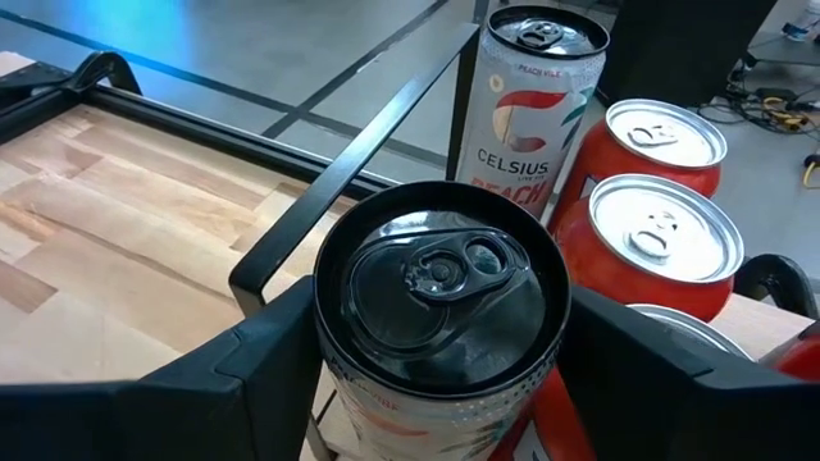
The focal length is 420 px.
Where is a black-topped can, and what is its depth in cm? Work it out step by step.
Pixel: (442, 279)
Edge pixels: (317, 321), (565, 321)
Size in the image = 565 − 317 = 248 px
Physical size ≈ 5.0 cm
Depth = focal length × physical size ÷ size in the image = 420 × 5.0 ÷ 248 = 8.5 cm
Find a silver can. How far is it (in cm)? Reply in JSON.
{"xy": [540, 64], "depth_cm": 17.2}
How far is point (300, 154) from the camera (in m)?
0.408
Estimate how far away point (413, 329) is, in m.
0.083
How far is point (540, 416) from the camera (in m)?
0.118
